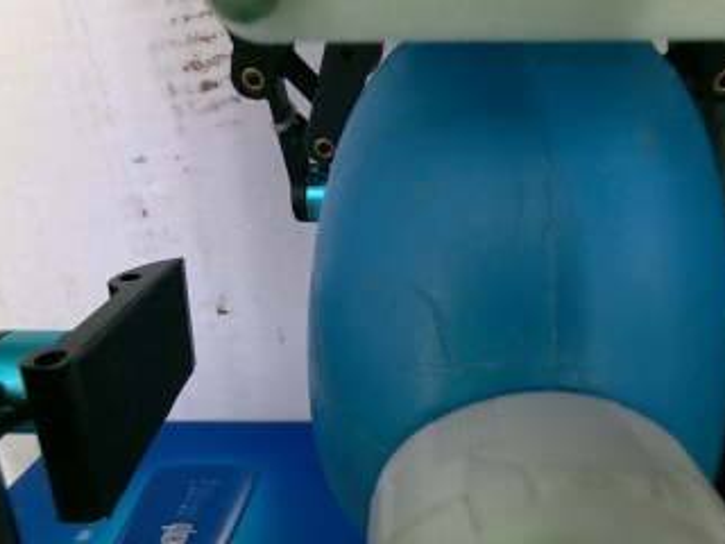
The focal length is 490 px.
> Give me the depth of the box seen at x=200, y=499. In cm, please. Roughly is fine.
about 28 centimeters
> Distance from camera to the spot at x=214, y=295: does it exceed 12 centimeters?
yes
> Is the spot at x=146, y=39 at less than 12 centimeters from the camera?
no
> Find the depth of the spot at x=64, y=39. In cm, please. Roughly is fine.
about 26 centimeters
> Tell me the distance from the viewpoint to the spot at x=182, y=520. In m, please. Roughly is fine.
about 0.26 meters
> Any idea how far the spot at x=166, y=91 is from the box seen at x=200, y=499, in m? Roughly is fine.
about 0.23 meters
